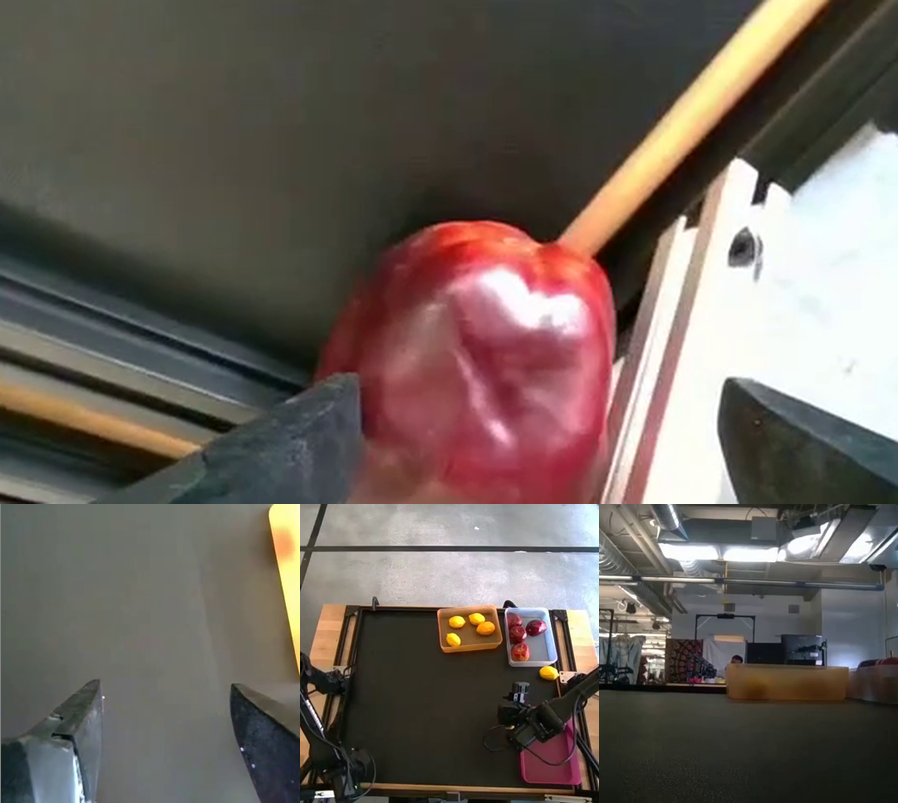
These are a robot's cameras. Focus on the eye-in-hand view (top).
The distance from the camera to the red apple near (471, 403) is 5 inches.
